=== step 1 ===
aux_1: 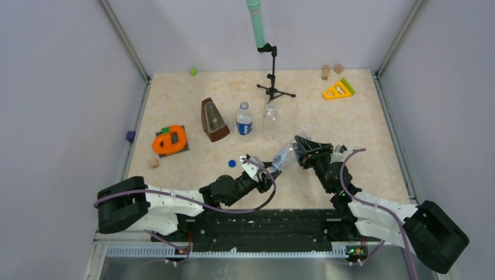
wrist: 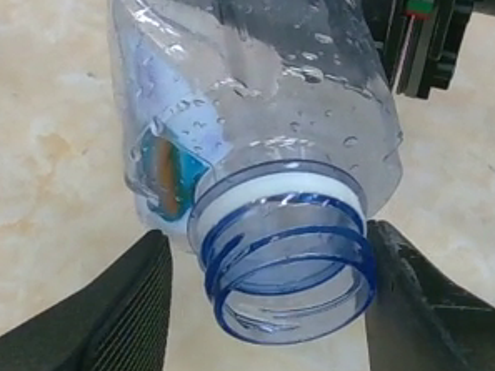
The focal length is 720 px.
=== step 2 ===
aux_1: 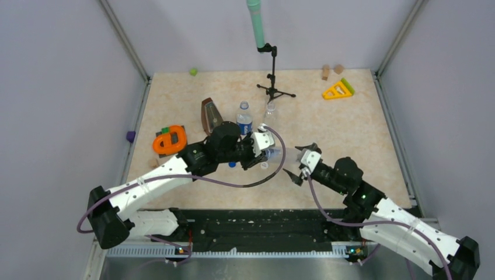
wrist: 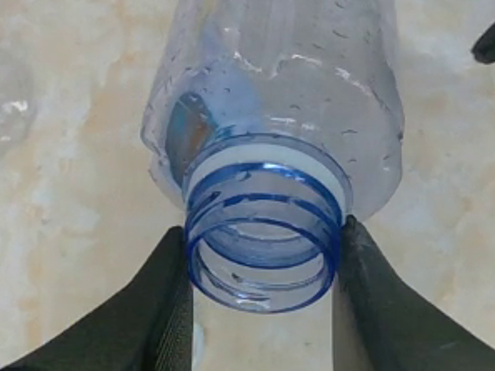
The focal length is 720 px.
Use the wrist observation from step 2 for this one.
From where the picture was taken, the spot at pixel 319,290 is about 0.135 meters away.
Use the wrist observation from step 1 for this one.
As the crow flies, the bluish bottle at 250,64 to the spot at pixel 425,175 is 0.261 meters.
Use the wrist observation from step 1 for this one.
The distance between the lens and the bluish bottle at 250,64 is 0.147 meters.
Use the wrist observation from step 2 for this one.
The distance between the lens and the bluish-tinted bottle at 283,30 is 0.144 meters.
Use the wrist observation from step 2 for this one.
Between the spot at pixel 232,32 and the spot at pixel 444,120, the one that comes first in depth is the spot at pixel 232,32.
